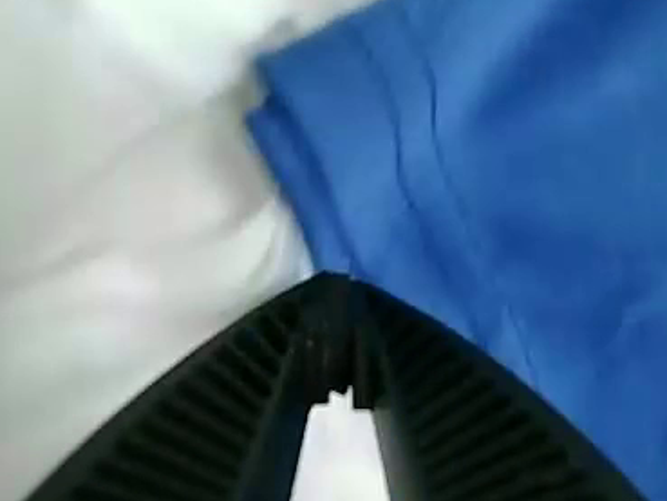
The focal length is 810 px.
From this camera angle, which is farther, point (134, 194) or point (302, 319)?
point (134, 194)

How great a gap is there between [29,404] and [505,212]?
104mm

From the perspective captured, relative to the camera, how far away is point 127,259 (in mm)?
166

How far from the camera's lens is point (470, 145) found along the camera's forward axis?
0.462ft

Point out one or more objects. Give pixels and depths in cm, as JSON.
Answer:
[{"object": "blue shirt", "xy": [572, 111], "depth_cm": 14.1}]

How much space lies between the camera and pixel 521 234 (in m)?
0.148

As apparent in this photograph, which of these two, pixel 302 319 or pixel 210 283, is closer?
pixel 302 319

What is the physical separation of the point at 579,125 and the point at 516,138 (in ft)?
0.039

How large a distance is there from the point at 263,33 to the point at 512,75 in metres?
0.045

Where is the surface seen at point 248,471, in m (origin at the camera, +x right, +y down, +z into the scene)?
(-0.009, 0.024, 0.093)

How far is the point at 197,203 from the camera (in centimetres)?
16.2

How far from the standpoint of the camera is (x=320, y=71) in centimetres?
13.7

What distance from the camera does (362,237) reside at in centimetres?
14.4

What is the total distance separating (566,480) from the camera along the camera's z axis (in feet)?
0.292

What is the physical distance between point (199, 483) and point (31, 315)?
88 mm

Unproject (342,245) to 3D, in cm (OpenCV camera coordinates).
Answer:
(0.2, -0.1, 14.4)

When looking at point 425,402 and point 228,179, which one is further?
point 228,179

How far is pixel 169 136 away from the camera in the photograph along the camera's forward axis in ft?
0.512
